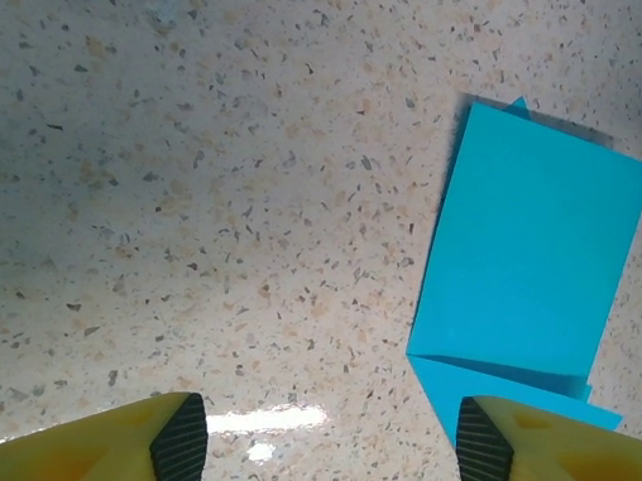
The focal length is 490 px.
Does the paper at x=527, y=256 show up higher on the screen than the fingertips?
yes
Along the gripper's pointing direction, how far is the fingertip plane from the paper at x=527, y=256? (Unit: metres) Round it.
0.10 m
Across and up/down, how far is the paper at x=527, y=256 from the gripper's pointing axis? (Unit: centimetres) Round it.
right by 8 cm; down by 2 cm
